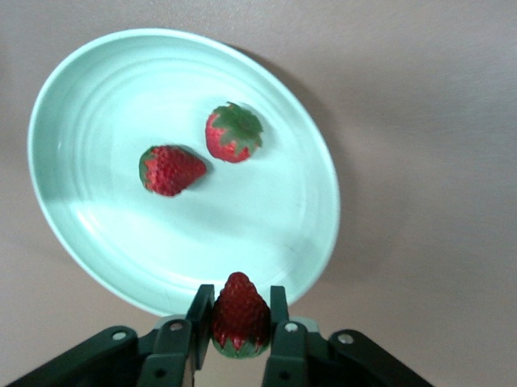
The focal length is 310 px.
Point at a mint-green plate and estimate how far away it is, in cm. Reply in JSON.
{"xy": [137, 89], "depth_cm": 18.2}
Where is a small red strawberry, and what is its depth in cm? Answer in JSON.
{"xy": [167, 167], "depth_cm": 17.9}
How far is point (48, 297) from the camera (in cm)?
29.8
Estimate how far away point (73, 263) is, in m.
0.271
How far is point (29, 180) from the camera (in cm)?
23.9
